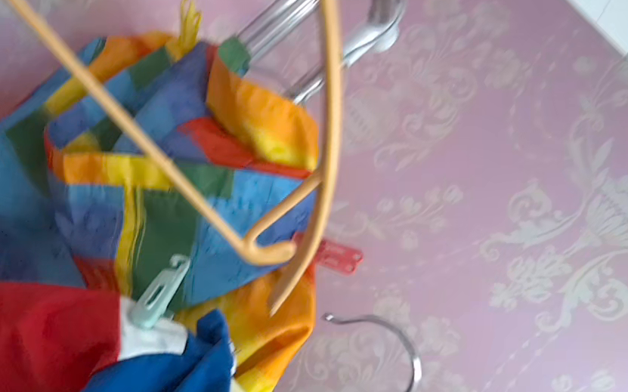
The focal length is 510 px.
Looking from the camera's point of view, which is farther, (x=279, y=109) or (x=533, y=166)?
(x=533, y=166)

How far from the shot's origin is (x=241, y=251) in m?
0.389

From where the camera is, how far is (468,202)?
72.3cm

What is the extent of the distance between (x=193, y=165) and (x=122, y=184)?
63 millimetres

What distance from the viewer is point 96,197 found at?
1.345 feet

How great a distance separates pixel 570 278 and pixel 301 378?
0.345m

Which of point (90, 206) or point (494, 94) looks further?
point (494, 94)

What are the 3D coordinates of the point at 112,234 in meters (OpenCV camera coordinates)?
(-0.170, 0.029, 0.407)

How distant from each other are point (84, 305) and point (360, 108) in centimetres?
57.2

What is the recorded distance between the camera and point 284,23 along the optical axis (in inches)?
31.26

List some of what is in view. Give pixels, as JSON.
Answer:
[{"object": "pale green clothespin", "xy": [160, 296]}]

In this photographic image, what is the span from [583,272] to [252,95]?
0.470m

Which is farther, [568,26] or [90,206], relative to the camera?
[568,26]

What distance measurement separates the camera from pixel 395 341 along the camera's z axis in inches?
27.42

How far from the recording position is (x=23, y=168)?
485 mm

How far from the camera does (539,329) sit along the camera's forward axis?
675mm

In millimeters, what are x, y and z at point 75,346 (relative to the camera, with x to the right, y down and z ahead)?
(-127, 74, 245)

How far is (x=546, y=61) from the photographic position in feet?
2.454
